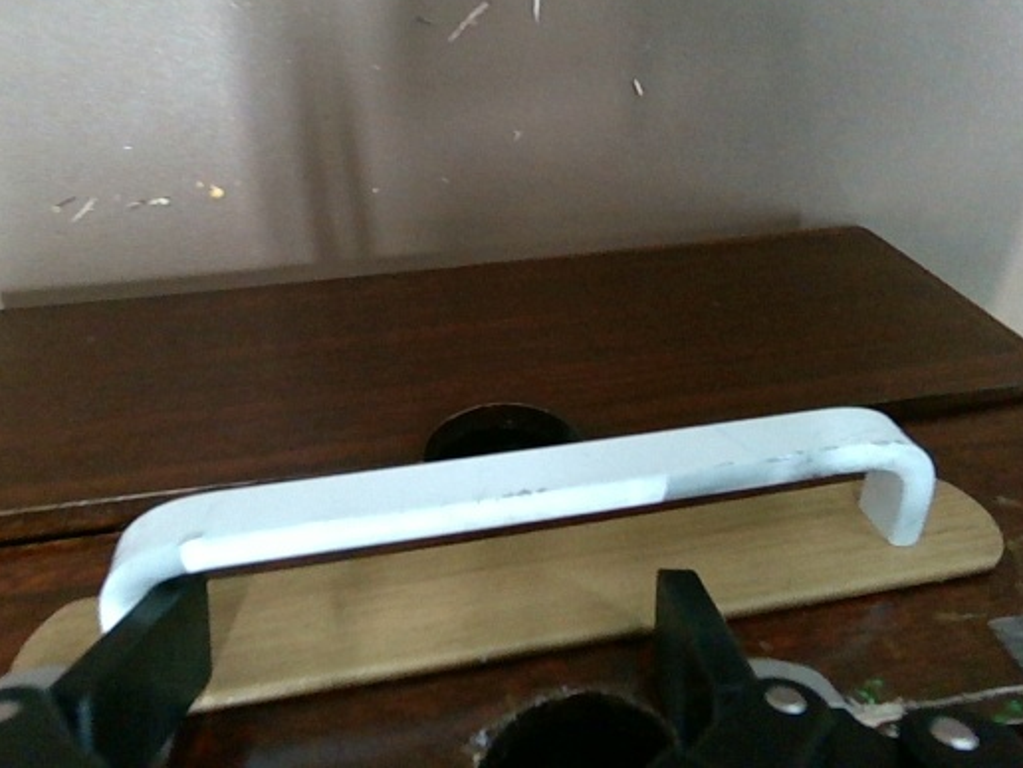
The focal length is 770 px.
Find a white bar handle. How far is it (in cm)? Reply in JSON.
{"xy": [421, 501], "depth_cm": 13.7}
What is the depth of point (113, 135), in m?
0.245
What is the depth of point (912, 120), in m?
0.291
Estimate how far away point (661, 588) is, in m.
0.140
